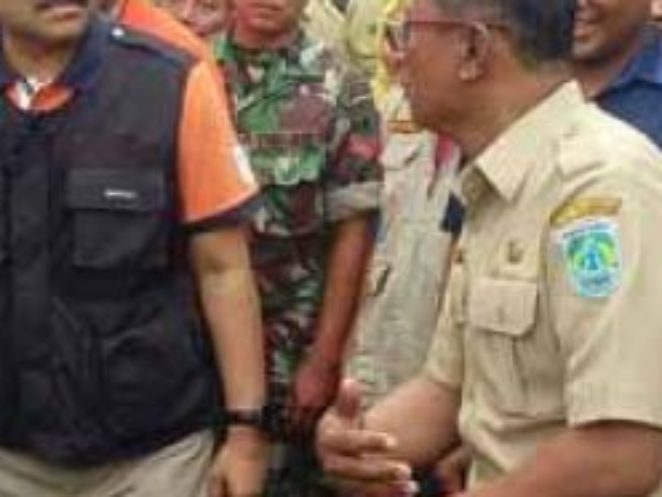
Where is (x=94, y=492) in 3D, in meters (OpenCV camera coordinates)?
(-0.46, 0.48, 3.11)

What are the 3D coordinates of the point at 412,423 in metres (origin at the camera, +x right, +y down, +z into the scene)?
(0.14, 0.29, 2.66)

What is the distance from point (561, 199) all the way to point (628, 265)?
147 millimetres

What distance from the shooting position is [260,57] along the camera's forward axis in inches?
169

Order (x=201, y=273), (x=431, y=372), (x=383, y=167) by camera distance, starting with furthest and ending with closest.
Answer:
(x=383, y=167), (x=201, y=273), (x=431, y=372)

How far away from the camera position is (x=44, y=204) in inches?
120

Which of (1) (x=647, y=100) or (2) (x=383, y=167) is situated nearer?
(1) (x=647, y=100)

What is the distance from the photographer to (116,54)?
3.13 metres

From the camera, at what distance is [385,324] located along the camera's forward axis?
13.5ft

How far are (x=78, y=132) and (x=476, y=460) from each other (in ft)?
3.51

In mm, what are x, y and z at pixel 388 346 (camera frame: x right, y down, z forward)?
(147, 252, 4118)

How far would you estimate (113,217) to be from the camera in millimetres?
3017

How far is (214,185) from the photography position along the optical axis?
3124 mm

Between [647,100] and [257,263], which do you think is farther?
[257,263]

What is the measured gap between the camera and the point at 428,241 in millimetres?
4097

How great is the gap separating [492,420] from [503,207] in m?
0.32

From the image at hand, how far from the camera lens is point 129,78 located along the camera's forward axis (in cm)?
311

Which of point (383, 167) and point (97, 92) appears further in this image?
point (383, 167)

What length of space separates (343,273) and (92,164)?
4.18 feet

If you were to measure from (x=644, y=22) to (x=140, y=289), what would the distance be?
1.08m

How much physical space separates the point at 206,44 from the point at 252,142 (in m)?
0.52

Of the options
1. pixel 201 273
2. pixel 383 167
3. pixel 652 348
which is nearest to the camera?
pixel 652 348

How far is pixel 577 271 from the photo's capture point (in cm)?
220
